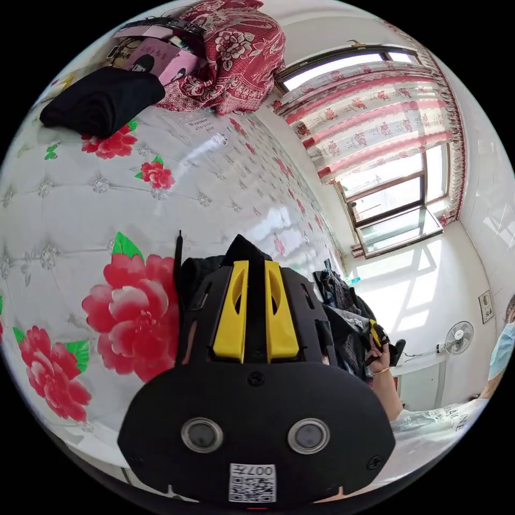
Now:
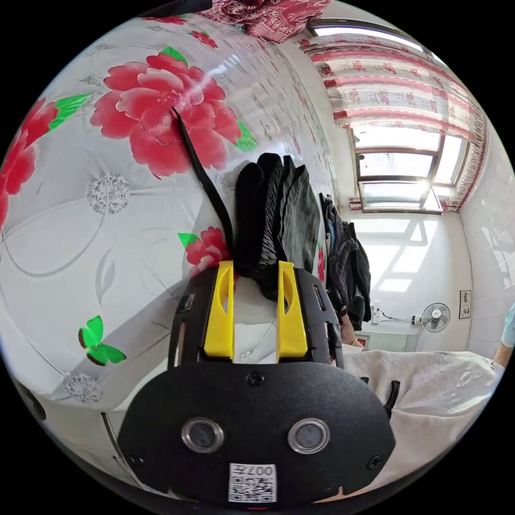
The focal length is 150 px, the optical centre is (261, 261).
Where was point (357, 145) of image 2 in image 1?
[346, 194]
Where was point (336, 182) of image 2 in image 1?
[334, 235]
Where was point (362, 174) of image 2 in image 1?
[357, 219]
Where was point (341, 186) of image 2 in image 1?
[340, 237]
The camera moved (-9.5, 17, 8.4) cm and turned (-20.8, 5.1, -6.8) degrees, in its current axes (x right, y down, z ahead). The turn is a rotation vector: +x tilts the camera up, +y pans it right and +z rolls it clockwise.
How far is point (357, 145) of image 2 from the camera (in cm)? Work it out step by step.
Same point in image 1: (346, 194)
Lens distortion: too large to triangulate
Depth ~ 151.3 cm
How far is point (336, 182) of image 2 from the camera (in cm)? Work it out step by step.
Same point in image 1: (334, 235)
Lens distortion: too large to triangulate
Depth ~ 209.6 cm
